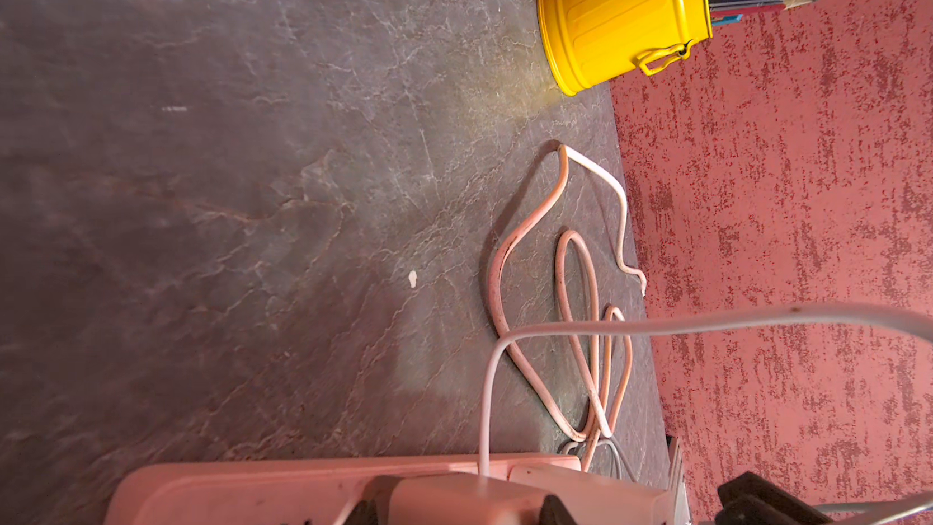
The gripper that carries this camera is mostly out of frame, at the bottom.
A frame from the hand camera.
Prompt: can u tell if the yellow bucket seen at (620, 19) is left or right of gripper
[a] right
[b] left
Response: a

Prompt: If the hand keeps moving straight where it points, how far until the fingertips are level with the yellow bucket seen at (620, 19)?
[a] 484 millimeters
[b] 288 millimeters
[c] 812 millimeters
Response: b

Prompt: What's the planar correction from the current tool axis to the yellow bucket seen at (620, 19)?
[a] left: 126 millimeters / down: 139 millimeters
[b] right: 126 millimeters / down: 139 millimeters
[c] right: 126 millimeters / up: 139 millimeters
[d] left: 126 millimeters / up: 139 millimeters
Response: c

